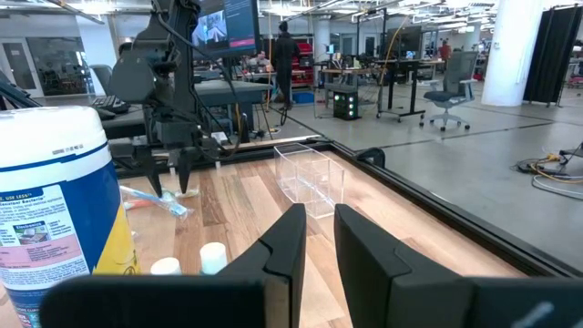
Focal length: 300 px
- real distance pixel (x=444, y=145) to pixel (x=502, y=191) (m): 1.27
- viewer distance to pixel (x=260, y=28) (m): 1.03
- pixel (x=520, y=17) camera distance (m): 4.66
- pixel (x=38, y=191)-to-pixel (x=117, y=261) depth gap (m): 0.06
